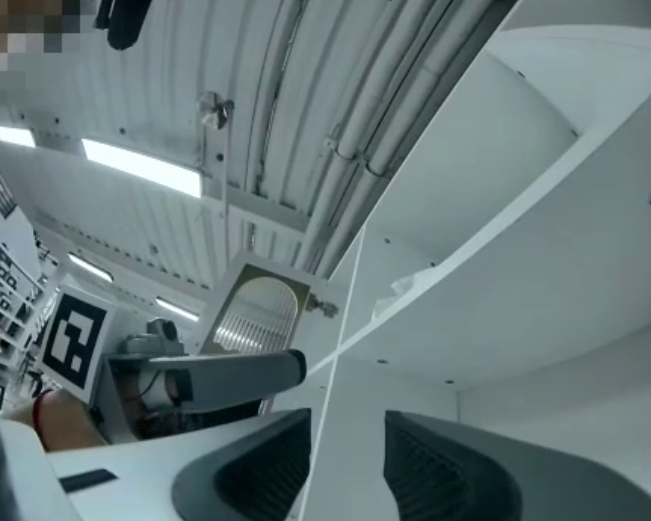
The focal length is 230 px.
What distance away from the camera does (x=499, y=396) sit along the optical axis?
0.240 metres

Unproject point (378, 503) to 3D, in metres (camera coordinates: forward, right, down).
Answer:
(0.186, 0.060, 0.307)

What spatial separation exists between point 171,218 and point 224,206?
1.078 meters

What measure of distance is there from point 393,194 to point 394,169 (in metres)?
0.701

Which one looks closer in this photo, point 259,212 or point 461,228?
point 461,228

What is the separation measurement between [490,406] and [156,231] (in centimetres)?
322.7

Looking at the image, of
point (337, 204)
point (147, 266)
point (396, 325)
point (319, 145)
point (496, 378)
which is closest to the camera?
point (396, 325)

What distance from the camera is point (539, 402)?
0.584ft

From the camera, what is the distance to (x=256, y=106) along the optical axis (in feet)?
4.319

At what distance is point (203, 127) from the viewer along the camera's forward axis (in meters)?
1.435

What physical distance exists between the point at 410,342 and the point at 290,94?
59.53 inches

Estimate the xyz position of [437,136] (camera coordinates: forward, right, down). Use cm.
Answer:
(34.4, 18.0, -21.5)

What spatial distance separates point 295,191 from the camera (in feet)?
5.645

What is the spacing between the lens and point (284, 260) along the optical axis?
231.7cm

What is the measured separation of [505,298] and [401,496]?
0.495ft

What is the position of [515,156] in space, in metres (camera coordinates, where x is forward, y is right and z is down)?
(0.309, 0.317, -0.195)

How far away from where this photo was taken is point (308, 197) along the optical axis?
1.725 m

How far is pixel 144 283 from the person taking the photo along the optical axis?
3129 millimetres

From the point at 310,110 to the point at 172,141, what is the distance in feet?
3.618

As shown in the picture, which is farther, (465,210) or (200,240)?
(200,240)

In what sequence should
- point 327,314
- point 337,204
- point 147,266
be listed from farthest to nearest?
point 147,266 > point 337,204 > point 327,314

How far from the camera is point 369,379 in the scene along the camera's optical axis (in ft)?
0.959
